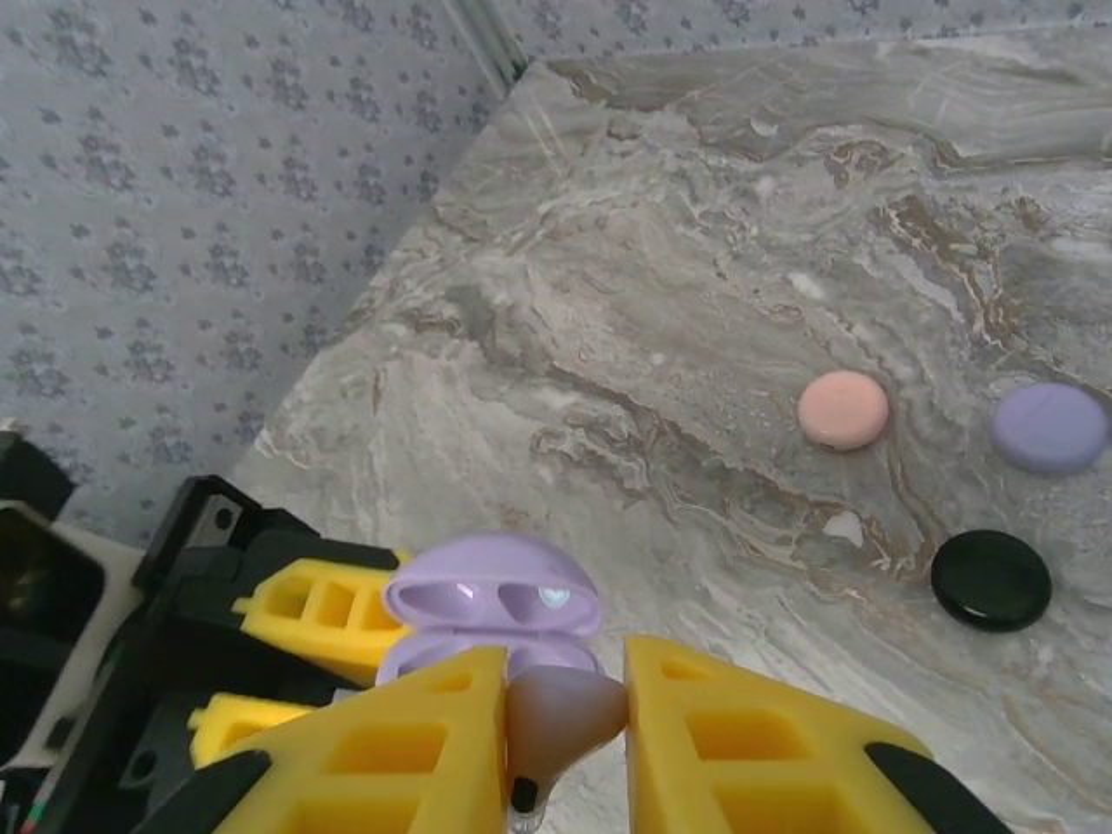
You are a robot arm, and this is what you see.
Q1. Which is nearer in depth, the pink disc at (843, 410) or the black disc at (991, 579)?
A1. The black disc.

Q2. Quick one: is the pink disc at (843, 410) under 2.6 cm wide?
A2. No.

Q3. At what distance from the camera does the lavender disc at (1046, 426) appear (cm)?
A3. Roughly 34 cm.

